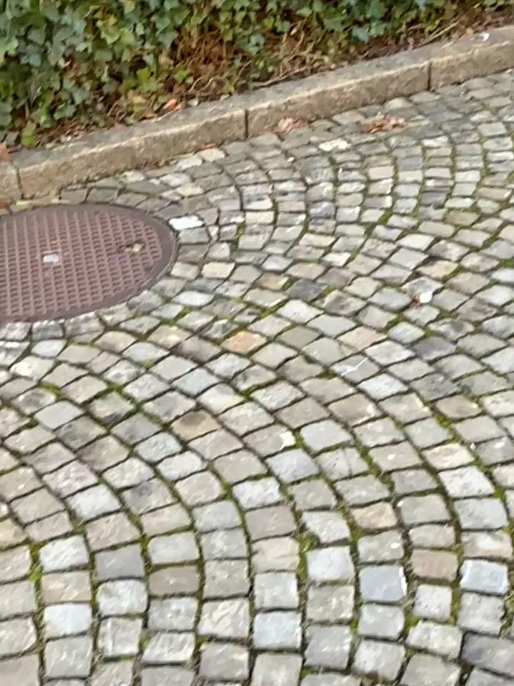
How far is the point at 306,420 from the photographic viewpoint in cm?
270

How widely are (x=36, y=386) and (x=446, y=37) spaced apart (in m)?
2.54

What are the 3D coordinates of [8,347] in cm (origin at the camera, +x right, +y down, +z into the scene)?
(-64, 1, 306)

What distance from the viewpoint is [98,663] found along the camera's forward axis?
2061 mm

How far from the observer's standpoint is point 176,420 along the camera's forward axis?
2.72 meters

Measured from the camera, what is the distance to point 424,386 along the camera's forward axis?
9.22 ft

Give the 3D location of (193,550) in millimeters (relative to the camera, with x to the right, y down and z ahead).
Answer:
(-123, 407, 2320)

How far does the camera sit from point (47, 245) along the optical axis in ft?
11.7

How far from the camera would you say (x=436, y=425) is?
8.76ft

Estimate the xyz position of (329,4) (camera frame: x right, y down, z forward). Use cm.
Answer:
(25, -120, 440)

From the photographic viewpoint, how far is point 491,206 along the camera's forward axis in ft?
11.9

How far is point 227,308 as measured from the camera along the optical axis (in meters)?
3.19

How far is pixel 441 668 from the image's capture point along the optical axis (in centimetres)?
202
